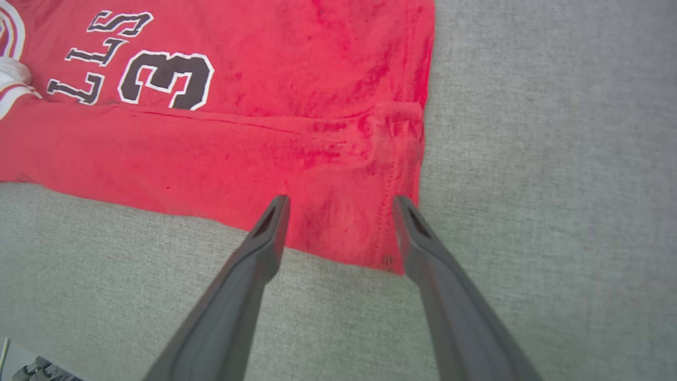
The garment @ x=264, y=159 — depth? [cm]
15.4 centimetres or so.
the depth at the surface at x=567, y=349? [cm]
The depth is 11.9 centimetres.
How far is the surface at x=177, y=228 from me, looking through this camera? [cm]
Its depth is about 16.3 centimetres.
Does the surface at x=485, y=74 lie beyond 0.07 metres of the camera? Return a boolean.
true
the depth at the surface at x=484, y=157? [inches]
Maybe 5.5 inches.
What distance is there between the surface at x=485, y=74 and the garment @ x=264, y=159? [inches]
Around 5.5 inches.
